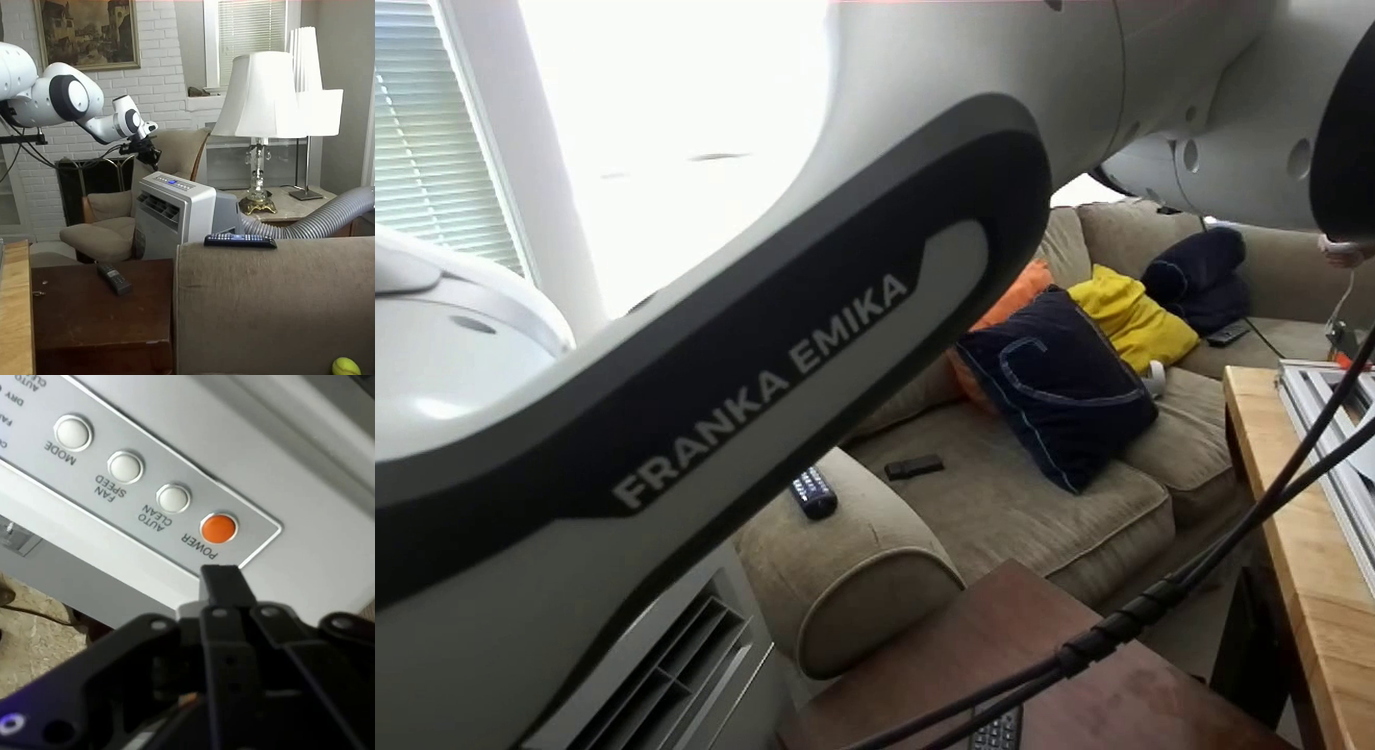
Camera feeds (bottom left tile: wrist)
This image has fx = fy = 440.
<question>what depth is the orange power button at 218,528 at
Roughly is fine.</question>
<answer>8 inches</answer>
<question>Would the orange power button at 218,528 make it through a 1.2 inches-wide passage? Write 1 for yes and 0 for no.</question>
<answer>1</answer>
